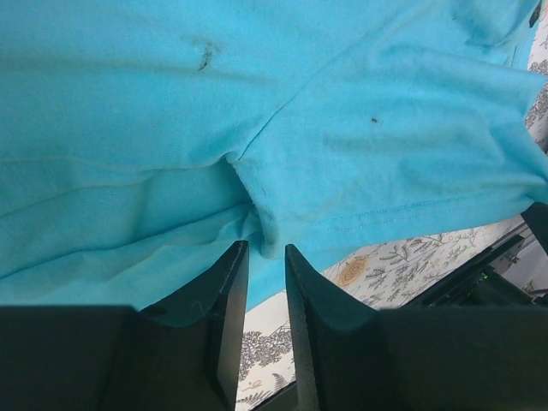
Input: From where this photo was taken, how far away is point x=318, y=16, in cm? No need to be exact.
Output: I'd estimate 12 centimeters.
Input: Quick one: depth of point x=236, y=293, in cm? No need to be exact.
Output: Maybe 10 centimeters.
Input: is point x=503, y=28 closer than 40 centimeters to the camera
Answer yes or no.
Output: yes
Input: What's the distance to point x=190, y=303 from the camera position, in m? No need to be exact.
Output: Looks like 0.08 meters.
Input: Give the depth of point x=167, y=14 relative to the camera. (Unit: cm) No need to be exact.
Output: Its depth is about 10 centimeters.
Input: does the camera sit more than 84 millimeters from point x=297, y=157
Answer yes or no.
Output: yes
